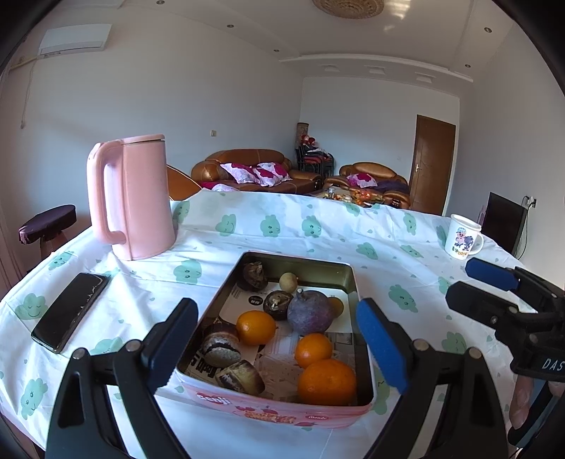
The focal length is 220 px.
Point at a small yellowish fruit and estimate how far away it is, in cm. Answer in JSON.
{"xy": [287, 282], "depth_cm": 27.6}
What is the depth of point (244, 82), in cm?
275.6
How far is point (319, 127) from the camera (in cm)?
425.6
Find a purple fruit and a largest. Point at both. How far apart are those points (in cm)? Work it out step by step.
Purple fruit: at (310, 311), depth ≈ 20.0 cm
Largest: at (326, 381), depth ≈ 13.2 cm
Offset in the image plane ≈ 3.6 cm
Depth offset = 20.0 - 13.2 = 6.8 cm
Straight-line distance = sqrt(offset in the image plane^2 + depth offset^2) = sqrt(3.6^2 + 6.8^2) = 7.7 cm
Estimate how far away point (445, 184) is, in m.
3.248
